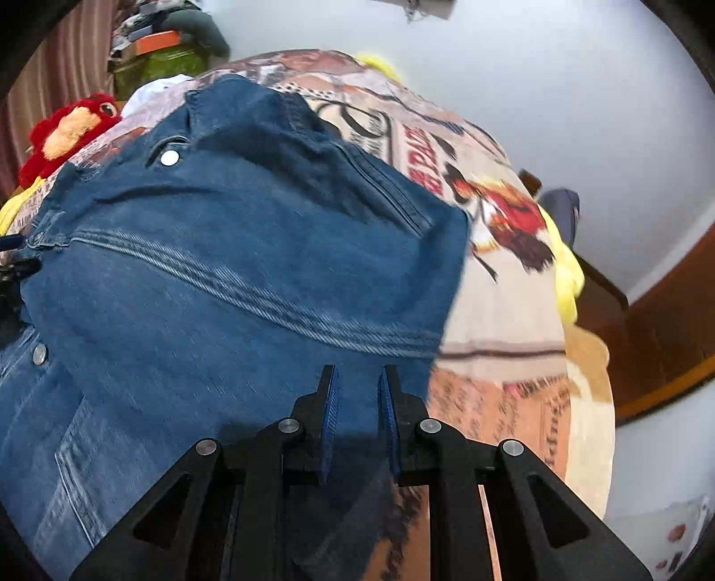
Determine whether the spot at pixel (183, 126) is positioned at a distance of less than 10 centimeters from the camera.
no
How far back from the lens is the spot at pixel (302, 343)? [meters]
Its depth is about 0.135 meters.
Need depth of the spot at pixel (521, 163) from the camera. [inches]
About 42.0 inches from the camera.
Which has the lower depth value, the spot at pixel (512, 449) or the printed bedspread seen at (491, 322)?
The spot at pixel (512, 449) is closest.
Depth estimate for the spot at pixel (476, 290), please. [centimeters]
20.7 centimeters.
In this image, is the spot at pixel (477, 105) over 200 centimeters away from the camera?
no
